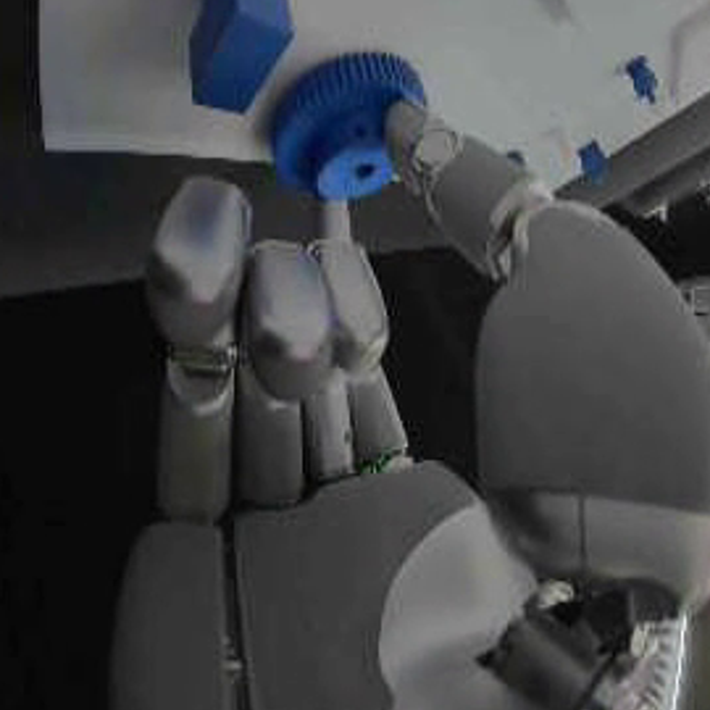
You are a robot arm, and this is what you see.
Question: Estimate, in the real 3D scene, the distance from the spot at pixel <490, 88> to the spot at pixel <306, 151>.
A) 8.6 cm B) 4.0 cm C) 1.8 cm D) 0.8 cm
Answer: A

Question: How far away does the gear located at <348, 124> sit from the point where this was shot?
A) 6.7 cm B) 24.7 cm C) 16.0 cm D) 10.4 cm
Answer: D

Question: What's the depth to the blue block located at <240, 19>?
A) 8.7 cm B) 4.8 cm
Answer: B

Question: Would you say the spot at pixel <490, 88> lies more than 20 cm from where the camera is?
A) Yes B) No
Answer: B

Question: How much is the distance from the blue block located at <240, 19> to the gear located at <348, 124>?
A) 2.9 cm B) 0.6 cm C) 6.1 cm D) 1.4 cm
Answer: C

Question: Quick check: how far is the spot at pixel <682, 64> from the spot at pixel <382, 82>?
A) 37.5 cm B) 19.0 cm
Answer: B

